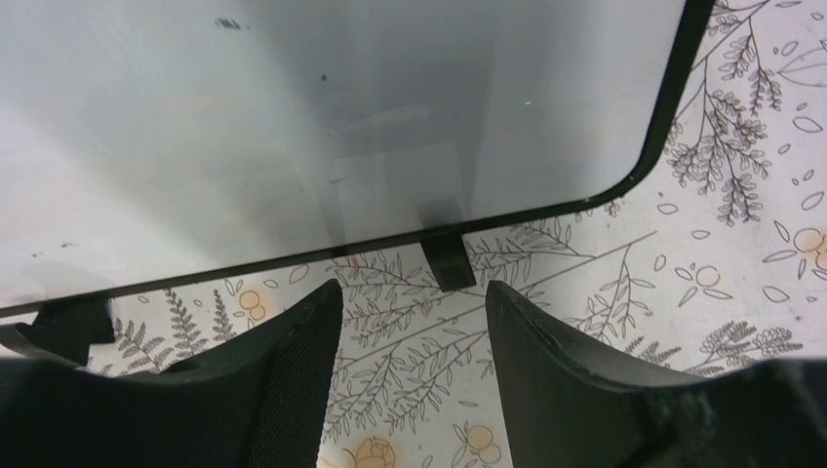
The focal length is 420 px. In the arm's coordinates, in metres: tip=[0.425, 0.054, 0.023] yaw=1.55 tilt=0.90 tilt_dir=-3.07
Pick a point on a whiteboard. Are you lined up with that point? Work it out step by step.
Whiteboard: pixel (236, 132)
Where the gripper would land, going straight down: (421, 285)
Error right in the picture ≈ -0.034 m
Error up in the picture ≈ 0.043 m
Picture right, in the arm's axes = (cos(yaw), sin(yaw)) = (cos(1.55), sin(1.55)) = (0.021, 1.000)
Picture up, in the arm's axes = (-sin(yaw), cos(yaw)) = (-1.000, 0.021)
Move = error right · picture right + error up · picture up = -0.034 · (0.021, 1.000) + 0.043 · (-1.000, 0.021) = (-0.044, -0.033) m
New position = tip + move = (0.425, 0.054) + (-0.044, -0.033) = (0.381, 0.021) m
Distance to move = √((-0.044)² + (-0.033)²) = 0.055 m
Lined up (within 0.02 m)? 0.055 ≥ 0.02, so no
